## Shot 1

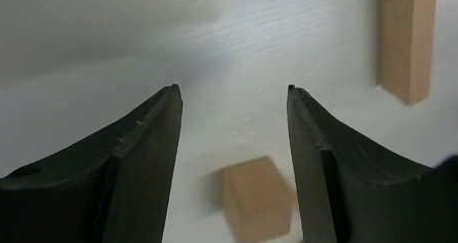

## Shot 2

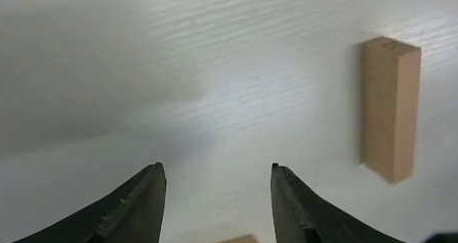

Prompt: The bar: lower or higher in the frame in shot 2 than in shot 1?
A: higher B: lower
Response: B

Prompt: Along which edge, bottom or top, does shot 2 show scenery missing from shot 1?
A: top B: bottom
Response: A

